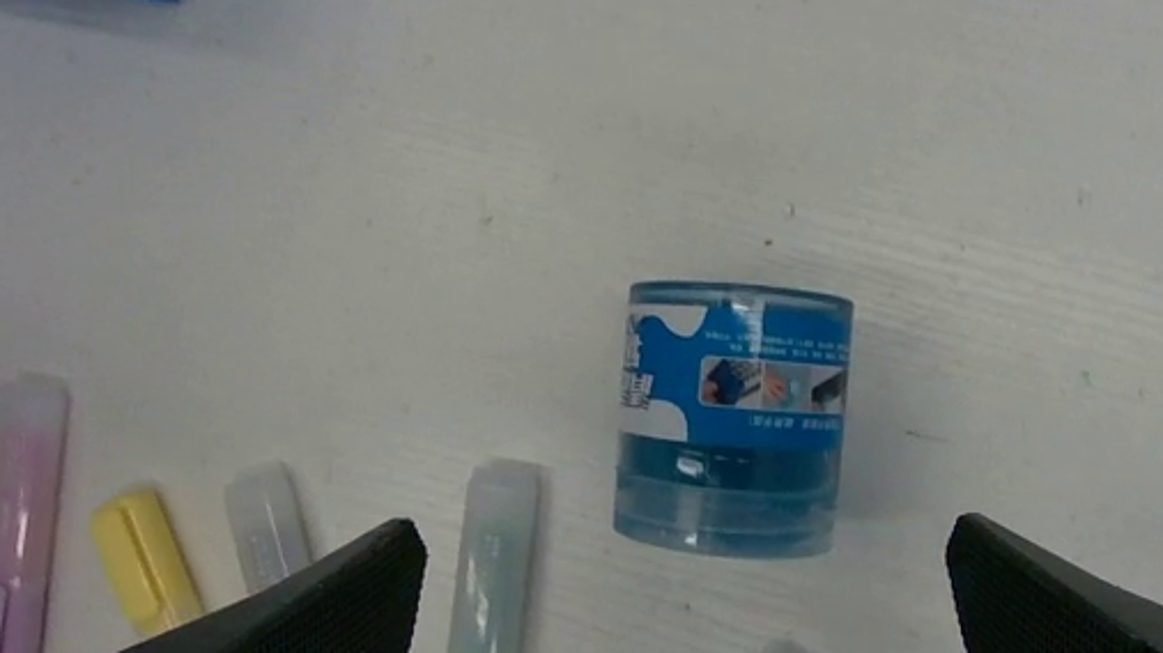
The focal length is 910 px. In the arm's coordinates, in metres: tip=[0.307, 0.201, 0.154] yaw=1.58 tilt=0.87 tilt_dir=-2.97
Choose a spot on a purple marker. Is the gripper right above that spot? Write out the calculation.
Purple marker: pixel (28, 424)
Going straight down, the gripper lands at: (752, 471)
Offset right in the image: about -0.273 m
Offset up in the image: about 0.010 m
Image right, in the arm's axes = (cos(yaw), sin(yaw)) = (cos(1.58), sin(1.58)) = (-0.009, 1.000)
Image up, in the arm's axes = (-sin(yaw), cos(yaw)) = (-1.000, -0.009)
Move = offset right * image right + offset up * image up = -0.273 * (-0.009, 1.000) + 0.010 * (-1.000, -0.009) = (-0.008, -0.273) m
Goal = tip + move = (0.307, 0.201) + (-0.008, -0.273) = (0.299, -0.072) m
Distance to move = sqrt((-0.008)^2 + (-0.273)^2) = 0.273 m
Lined up (within 0.02 m)? 0.273 >= 0.02, so no
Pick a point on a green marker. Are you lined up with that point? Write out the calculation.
Green marker: pixel (499, 527)
Going straight down, the gripper lands at: (752, 471)
Offset right in the image: about -0.093 m
Offset up in the image: about -0.025 m
Image right, in the arm's axes = (cos(yaw), sin(yaw)) = (cos(1.58), sin(1.58)) = (-0.009, 1.000)
Image up, in the arm's axes = (-sin(yaw), cos(yaw)) = (-1.000, -0.009)
Move = offset right * image right + offset up * image up = -0.093 * (-0.009, 1.000) + (-0.025) * (-1.000, -0.009) = (0.026, -0.093) m
Goal = tip + move = (0.307, 0.201) + (0.026, -0.093) = (0.333, 0.108) m
Distance to move = sqrt(0.026^2 + (-0.093)^2) = 0.097 m
Lined up (within 0.02 m)? 0.097 >= 0.02, so no
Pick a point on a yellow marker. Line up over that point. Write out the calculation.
Yellow marker: pixel (136, 543)
Going straight down, the gripper lands at: (752, 471)
Offset right in the image: about -0.226 m
Offset up in the image: about -0.033 m
Image right, in the arm's axes = (cos(yaw), sin(yaw)) = (cos(1.58), sin(1.58)) = (-0.009, 1.000)
Image up, in the arm's axes = (-sin(yaw), cos(yaw)) = (-1.000, -0.009)
Move = offset right * image right + offset up * image up = -0.226 * (-0.009, 1.000) + (-0.033) * (-1.000, -0.009) = (0.035, -0.226) m
Goal = tip + move = (0.307, 0.201) + (0.035, -0.226) = (0.342, -0.025) m
Distance to move = sqrt(0.035^2 + (-0.226)^2) = 0.229 m
Lined up before the move (within 0.02 m)? 0.229 >= 0.02, so no
